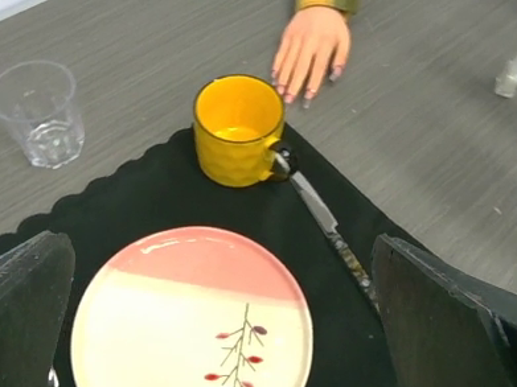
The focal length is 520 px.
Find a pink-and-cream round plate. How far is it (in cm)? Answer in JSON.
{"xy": [192, 345], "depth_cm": 45.0}
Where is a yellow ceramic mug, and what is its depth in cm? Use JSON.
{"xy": [239, 130], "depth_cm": 57.8}
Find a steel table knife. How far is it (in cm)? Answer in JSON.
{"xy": [332, 234], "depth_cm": 51.6}
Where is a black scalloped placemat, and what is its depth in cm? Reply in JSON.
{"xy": [142, 193], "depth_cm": 54.1}
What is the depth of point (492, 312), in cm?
8.8
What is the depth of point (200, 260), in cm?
49.3
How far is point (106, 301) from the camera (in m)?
0.466
